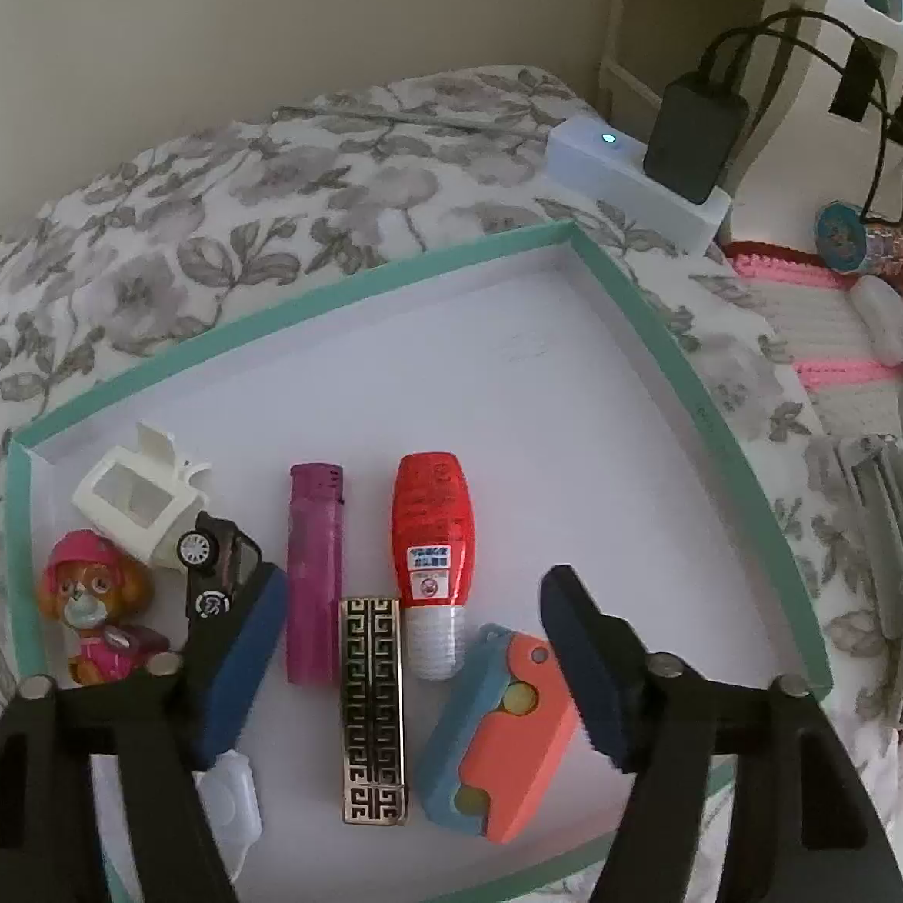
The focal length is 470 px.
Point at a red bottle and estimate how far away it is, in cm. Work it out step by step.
Location: (432, 512)
Opposite edges: (433, 452), (433, 679)
Apparent size = 679 − 452 = 227 px
Actual size ≈ 7.5 cm
Depth = focal length × actual size / apparent size = 470 × 7.5 / 227 = 15.5 cm
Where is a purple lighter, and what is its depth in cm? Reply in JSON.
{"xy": [313, 627], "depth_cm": 14.8}
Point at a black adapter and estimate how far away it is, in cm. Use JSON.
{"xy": [701, 116], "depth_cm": 15.6}
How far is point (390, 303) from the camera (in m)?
0.20
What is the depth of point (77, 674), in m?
0.13
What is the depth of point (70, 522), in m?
0.18
